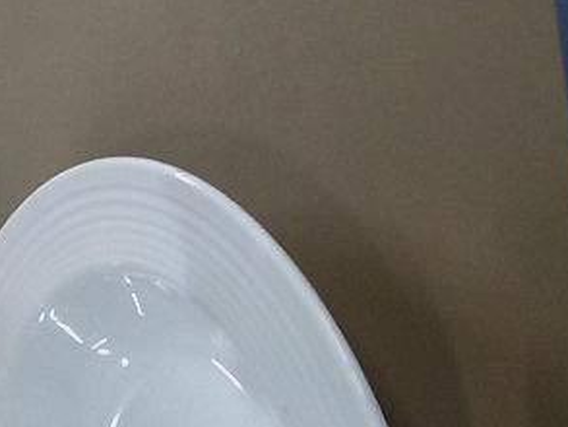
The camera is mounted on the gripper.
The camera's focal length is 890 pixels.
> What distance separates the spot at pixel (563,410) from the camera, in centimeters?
18.9 centimeters
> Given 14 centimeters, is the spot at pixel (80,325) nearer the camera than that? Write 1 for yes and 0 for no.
0
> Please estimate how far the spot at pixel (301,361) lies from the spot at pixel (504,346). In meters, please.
0.043 meters
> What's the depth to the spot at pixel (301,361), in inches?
7.8 inches
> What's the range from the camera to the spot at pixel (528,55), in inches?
7.7 inches
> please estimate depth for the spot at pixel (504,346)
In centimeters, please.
19.9 centimeters
